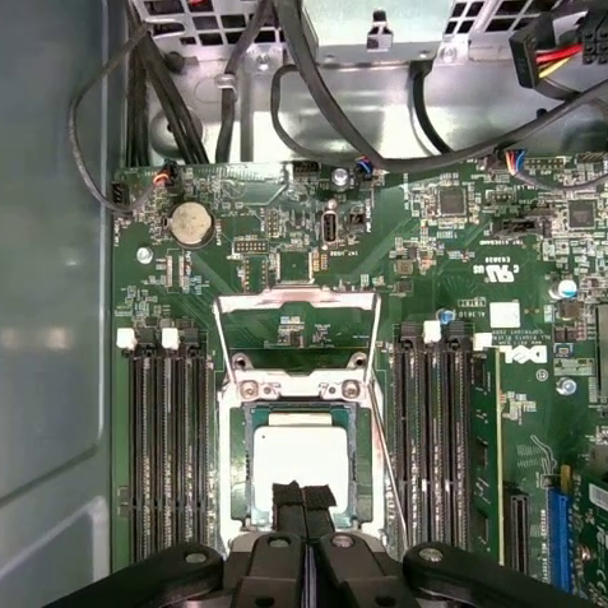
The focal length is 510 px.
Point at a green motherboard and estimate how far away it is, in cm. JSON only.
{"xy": [463, 282], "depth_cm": 23.3}
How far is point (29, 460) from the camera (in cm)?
17.5
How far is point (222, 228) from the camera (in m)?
0.243
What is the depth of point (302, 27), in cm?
16.8
